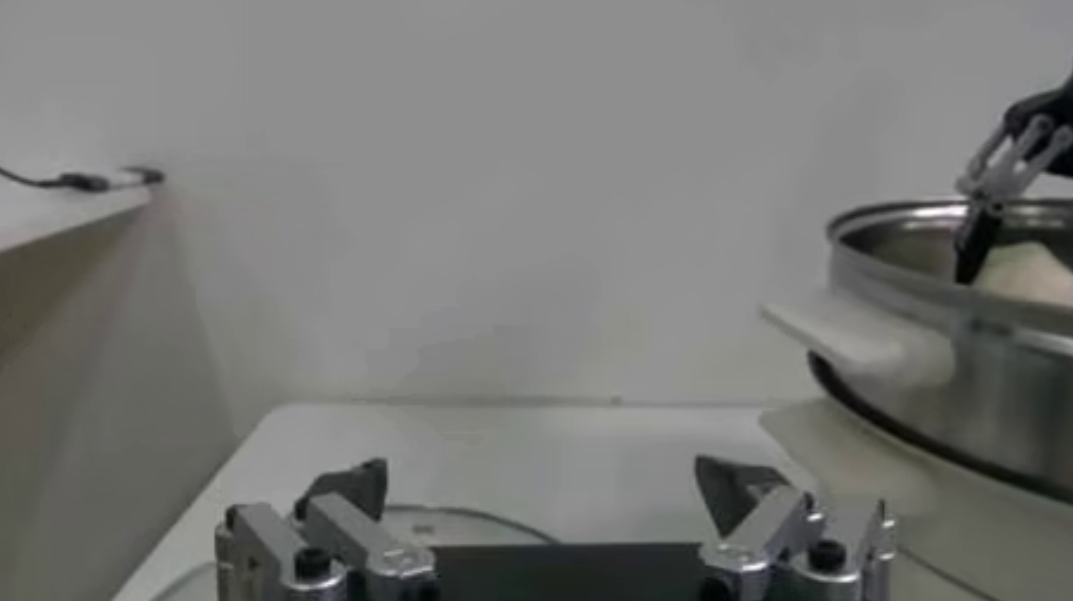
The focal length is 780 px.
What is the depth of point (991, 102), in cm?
63.3
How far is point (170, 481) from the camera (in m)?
0.785
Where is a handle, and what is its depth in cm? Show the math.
Position in the image: (866, 340)
Edges: (765, 304), (950, 376)
Size in pixels = √((950 − 765)² + (376 − 304)²) = 199 px
Physical size ≈ 8.6 cm
Depth = focal length × physical size ÷ size in pixels = 780 × 8.6 ÷ 199 = 33.7 cm
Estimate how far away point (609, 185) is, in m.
0.674
